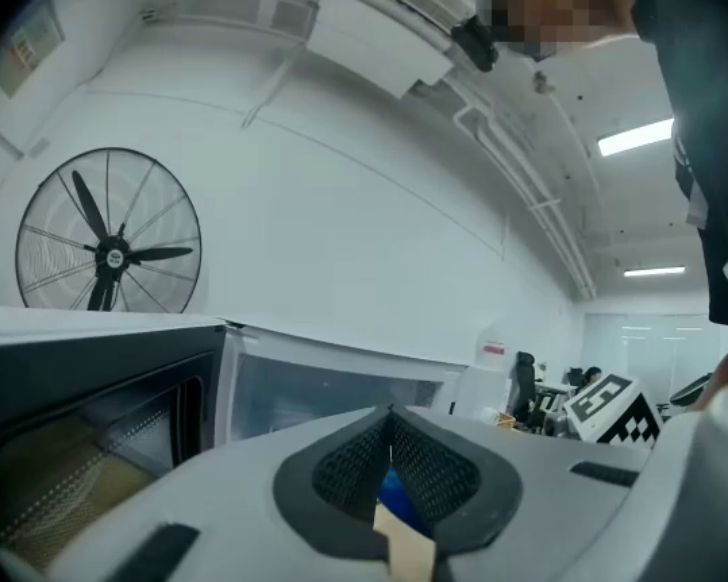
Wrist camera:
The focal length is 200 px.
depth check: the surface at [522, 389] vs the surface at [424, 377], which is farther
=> the surface at [522, 389]
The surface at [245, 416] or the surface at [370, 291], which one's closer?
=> the surface at [245, 416]
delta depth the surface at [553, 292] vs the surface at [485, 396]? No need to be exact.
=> 2.3 m
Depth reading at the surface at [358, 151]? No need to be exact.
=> 1.4 m
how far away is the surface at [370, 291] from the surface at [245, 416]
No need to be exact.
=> 1.1 m
